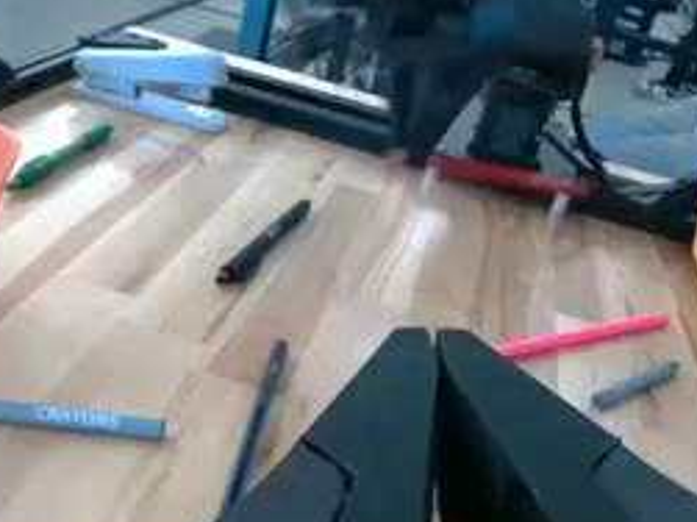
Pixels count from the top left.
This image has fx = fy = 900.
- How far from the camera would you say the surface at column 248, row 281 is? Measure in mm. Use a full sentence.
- Measured from the camera, the surface at column 248, row 281 is 506mm away.
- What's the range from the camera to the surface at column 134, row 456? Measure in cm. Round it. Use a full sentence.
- From the lens, the surface at column 134, row 456 is about 36cm away.
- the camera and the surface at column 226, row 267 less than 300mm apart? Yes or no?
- no
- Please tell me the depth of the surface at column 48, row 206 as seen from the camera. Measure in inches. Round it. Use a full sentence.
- From where the picture was taken, the surface at column 48, row 206 is about 21in away.
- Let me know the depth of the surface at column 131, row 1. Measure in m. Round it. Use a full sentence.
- The range from the camera to the surface at column 131, row 1 is 4.29m.
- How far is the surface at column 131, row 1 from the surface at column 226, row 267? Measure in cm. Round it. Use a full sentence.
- The real-world distance between the surface at column 131, row 1 and the surface at column 226, row 267 is approximately 411cm.
